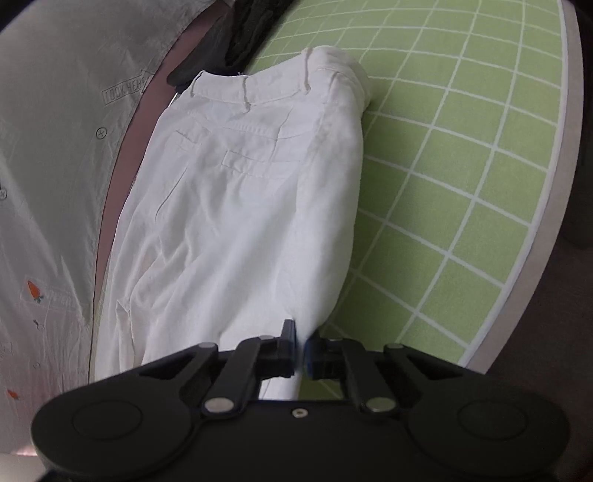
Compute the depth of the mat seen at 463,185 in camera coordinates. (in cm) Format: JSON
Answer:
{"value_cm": 13.2}
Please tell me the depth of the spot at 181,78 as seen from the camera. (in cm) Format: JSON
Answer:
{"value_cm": 39.2}
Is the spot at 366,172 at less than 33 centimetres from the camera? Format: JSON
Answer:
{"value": true}
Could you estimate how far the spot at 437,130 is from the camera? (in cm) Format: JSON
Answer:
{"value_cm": 14.6}
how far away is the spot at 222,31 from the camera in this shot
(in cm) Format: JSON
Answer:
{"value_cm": 28.8}
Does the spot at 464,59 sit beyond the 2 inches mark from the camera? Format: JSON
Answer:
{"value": true}
